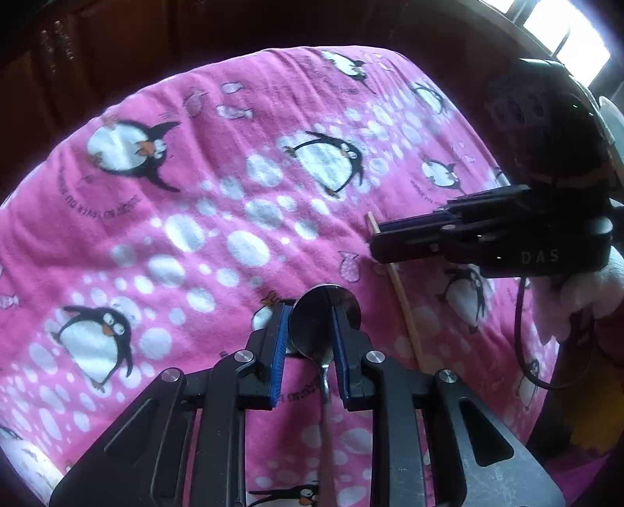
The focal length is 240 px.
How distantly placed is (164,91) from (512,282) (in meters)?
0.320

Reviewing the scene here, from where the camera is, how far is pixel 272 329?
0.096 meters

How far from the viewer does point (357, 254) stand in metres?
0.147

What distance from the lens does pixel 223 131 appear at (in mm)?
125

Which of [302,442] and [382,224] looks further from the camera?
[382,224]

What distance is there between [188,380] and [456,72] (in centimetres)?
85.6

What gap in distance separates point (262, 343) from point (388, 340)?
7.7 cm

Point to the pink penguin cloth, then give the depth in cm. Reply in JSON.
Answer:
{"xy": [195, 195], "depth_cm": 12.2}

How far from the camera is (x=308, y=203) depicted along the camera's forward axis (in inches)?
5.86

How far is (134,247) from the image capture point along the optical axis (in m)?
0.103

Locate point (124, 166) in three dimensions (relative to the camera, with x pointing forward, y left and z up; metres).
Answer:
(0.093, 0.099, 0.046)

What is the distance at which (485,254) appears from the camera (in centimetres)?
8.4

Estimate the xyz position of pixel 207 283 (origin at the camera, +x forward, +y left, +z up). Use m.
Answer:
(0.117, 0.054, -0.016)

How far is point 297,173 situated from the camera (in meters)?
0.149

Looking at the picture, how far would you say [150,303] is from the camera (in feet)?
0.341

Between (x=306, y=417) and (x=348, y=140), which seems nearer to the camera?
(x=306, y=417)

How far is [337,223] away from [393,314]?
0.066 meters

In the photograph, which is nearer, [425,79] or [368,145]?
[368,145]

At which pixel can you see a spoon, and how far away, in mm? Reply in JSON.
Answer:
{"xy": [326, 313], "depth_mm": 119}
